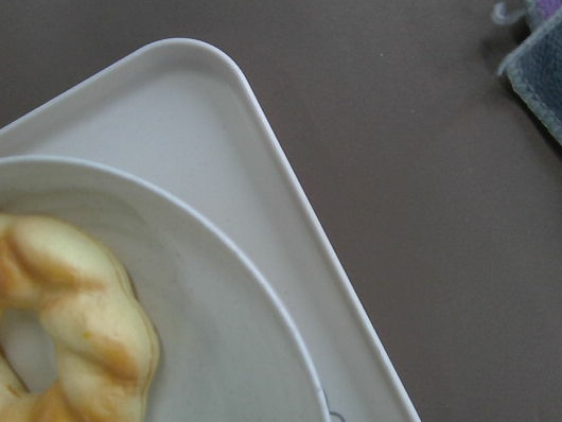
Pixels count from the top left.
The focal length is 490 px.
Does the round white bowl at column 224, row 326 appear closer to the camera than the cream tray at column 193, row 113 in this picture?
yes

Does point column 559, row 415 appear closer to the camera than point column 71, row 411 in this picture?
no

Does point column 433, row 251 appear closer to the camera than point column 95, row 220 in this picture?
no

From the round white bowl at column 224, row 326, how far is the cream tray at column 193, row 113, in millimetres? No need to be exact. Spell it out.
ninety-eight millimetres

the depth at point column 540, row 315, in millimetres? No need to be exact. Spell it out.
one hundred ninety-nine millimetres

